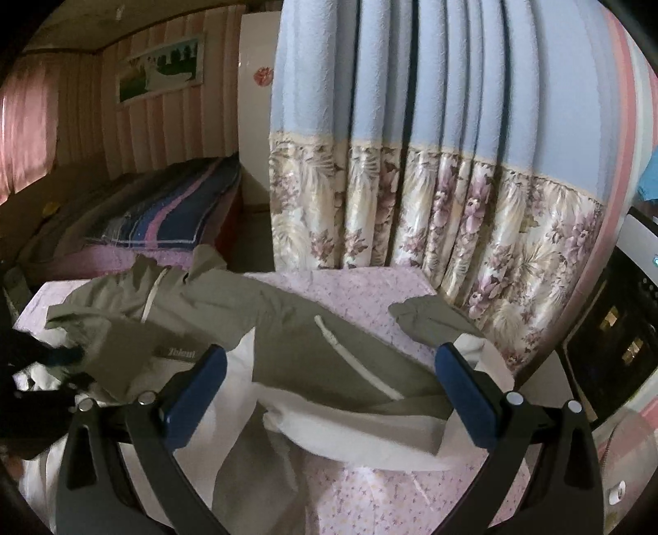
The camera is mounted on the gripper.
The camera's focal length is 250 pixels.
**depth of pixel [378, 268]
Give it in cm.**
48.3cm, roughly.

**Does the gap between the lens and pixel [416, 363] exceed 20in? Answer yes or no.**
no

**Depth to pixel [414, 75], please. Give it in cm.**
32.1cm or so.

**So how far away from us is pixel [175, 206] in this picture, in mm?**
1285mm from the camera.

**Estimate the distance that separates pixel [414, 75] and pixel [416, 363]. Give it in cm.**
Close to 45.3cm.

